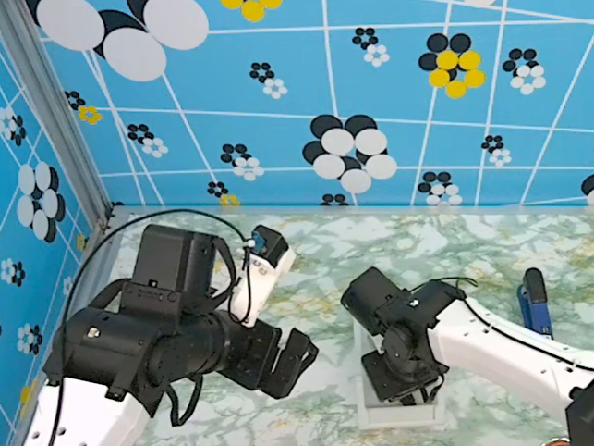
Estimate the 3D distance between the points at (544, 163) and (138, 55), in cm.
68.6
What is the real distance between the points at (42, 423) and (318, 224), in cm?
79.2
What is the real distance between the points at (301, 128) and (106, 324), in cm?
71.1
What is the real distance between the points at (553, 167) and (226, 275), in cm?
59.6
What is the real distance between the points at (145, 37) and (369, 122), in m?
0.367
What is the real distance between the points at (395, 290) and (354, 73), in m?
0.424
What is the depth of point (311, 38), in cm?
101.7
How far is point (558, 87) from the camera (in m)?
1.082
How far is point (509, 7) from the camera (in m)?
0.976
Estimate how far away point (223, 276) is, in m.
1.135
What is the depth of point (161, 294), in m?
0.540
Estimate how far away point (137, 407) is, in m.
0.481
